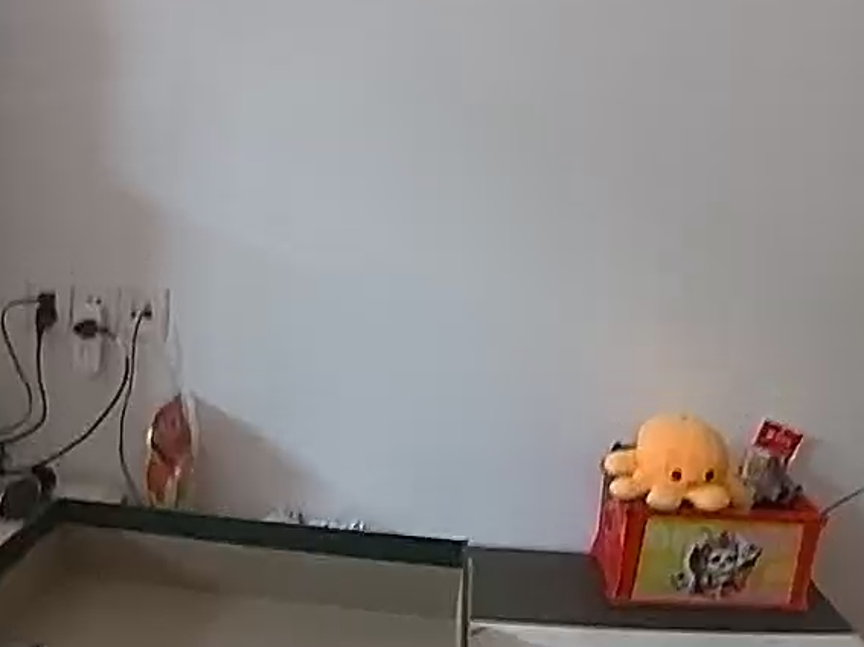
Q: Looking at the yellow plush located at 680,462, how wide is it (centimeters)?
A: 19.1
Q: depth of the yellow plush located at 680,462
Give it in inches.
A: 51.8
